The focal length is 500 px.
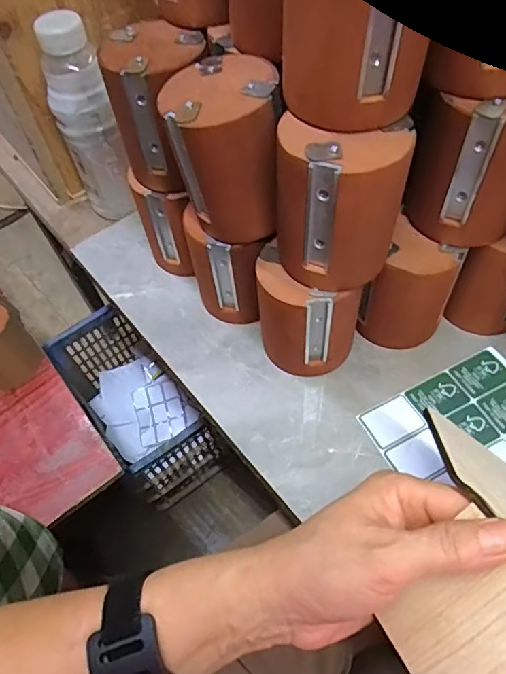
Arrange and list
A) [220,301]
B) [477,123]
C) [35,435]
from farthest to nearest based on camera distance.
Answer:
[35,435] > [220,301] > [477,123]

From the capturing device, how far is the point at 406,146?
0.908 ft

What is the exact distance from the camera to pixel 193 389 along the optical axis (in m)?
0.426

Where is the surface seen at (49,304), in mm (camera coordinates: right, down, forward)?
(-565, -90, 1387)

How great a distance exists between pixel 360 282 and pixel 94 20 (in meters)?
0.364

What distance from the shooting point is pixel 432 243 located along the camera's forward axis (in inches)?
14.49

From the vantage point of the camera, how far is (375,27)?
0.240 metres

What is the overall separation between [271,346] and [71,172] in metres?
0.319

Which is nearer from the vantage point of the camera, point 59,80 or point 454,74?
point 454,74

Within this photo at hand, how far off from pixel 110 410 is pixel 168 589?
0.881 m

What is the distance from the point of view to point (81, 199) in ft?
1.910

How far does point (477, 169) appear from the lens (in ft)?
1.023

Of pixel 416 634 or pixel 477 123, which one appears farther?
pixel 477 123

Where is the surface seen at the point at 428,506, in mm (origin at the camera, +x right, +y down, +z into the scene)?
(90, 87, 256)

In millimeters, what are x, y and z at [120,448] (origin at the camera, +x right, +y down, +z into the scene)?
(-272, 229, 1024)

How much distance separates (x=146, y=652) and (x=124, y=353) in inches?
37.46

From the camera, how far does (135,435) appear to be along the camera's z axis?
105.8 centimetres

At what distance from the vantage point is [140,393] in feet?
3.626

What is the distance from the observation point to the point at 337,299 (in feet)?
1.138

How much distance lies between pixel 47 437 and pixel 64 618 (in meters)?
0.471

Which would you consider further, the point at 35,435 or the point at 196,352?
the point at 35,435

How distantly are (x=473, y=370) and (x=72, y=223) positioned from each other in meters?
0.446

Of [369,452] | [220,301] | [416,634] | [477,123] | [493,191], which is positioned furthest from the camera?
[220,301]
